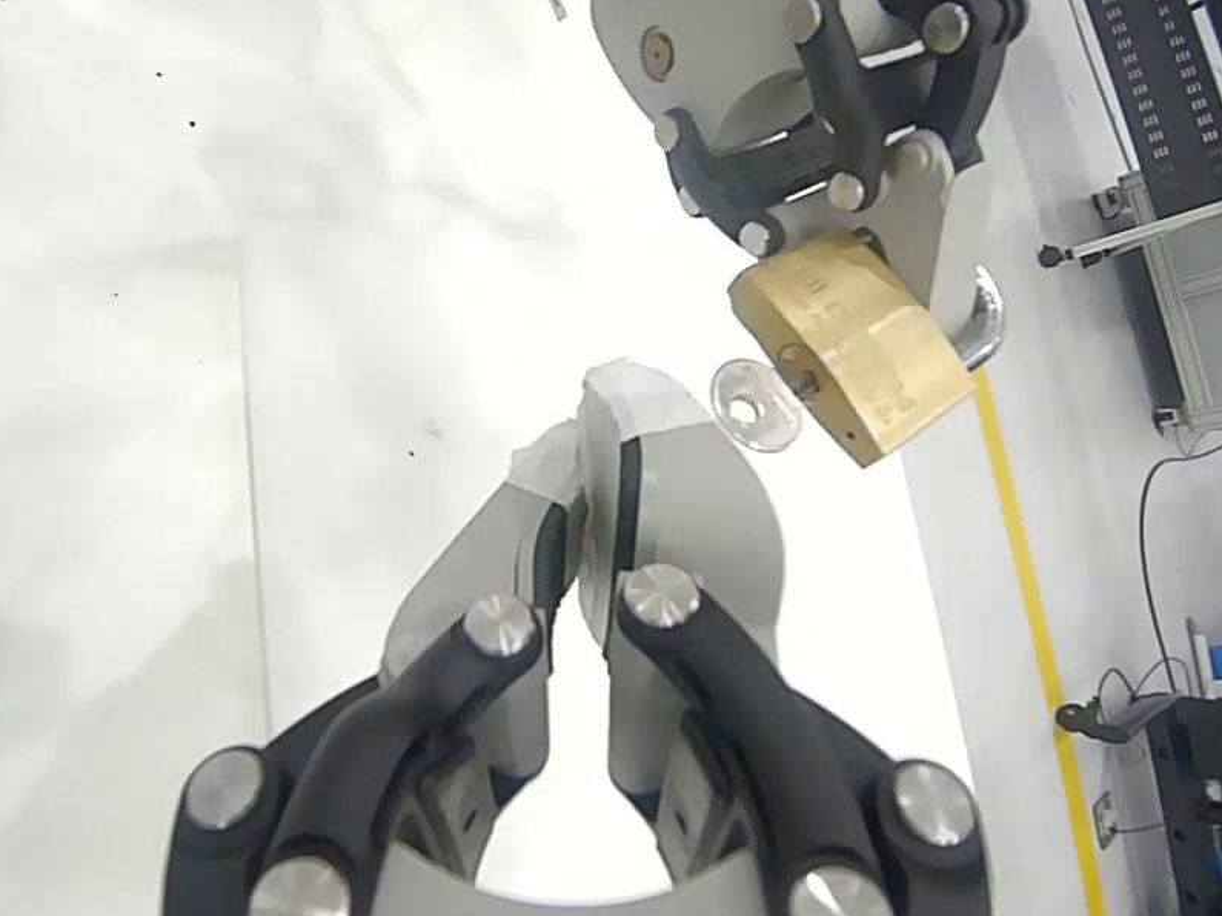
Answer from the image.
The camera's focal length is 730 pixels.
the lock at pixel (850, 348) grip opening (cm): 5
